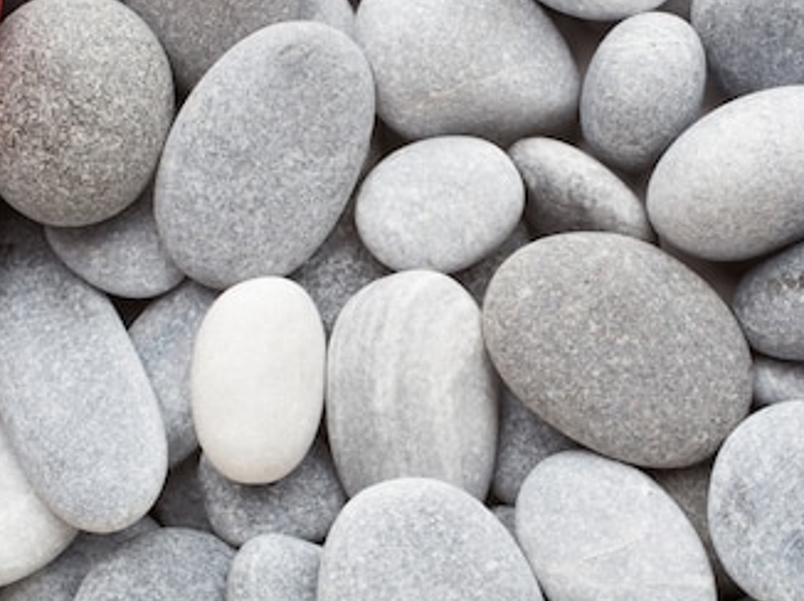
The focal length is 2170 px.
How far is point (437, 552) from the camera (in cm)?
33.3
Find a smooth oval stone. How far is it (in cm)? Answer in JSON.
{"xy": [67, 387], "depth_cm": 34.3}
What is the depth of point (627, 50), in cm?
34.3
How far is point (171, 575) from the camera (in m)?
0.343
